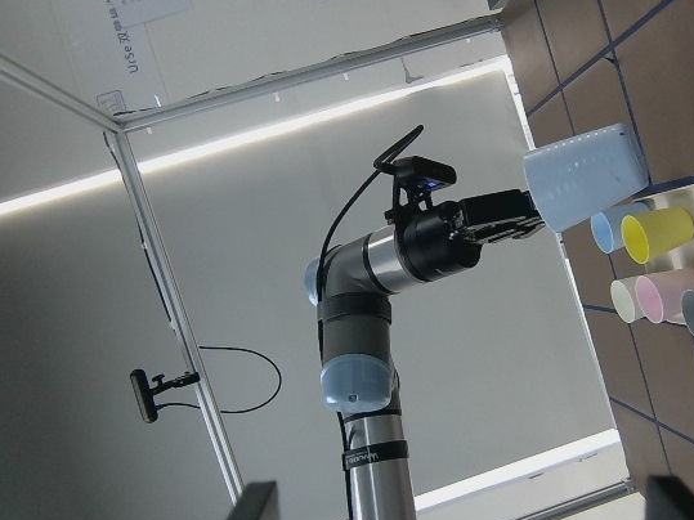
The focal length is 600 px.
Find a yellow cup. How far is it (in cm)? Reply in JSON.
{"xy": [650, 233], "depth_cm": 87.7}
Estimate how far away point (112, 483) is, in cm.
249.2
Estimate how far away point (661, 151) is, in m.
0.923
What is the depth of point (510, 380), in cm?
255.1
